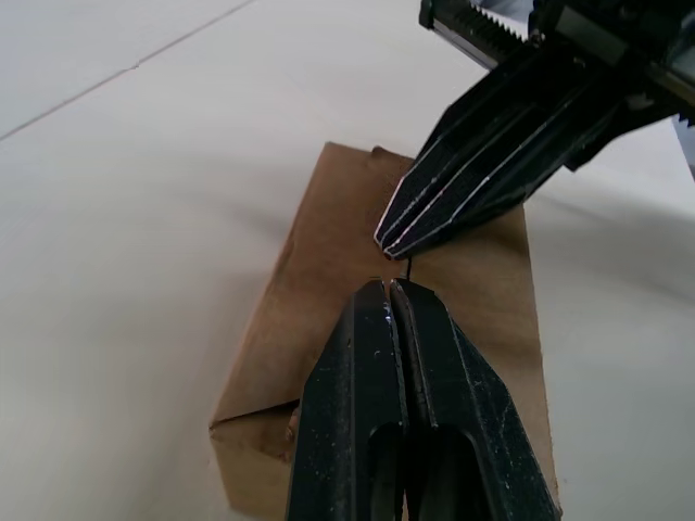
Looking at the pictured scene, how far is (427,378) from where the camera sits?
0.203ft

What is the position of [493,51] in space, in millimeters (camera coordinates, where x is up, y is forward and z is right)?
(64, 132, 46)

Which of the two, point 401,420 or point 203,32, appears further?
point 203,32

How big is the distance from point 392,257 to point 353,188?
0.081 ft

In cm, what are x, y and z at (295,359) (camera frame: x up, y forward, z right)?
(-2.1, 8.9, -1.0)

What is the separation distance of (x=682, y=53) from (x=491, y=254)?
6.5cm

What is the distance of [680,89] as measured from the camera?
10.2 cm

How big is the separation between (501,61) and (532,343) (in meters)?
0.083

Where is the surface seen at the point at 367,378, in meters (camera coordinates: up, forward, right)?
(-0.017, 0.062, 0.003)

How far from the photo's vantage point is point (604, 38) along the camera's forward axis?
10.9 centimetres

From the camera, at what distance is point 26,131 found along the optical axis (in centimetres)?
20.8

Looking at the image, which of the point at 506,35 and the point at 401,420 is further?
the point at 506,35

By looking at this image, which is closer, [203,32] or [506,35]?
[506,35]

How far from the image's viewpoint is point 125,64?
0.867 feet

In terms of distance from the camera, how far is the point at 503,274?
0.365ft

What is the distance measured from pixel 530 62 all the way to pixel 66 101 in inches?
9.21

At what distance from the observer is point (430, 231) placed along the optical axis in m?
0.111

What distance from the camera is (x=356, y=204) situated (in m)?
0.118

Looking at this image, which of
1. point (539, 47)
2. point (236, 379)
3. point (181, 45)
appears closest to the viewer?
point (236, 379)

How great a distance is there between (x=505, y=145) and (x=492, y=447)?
0.252 ft

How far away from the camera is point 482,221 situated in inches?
4.54

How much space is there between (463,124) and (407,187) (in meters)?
0.022

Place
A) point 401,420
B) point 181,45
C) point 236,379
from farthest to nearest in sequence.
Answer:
point 181,45 → point 236,379 → point 401,420
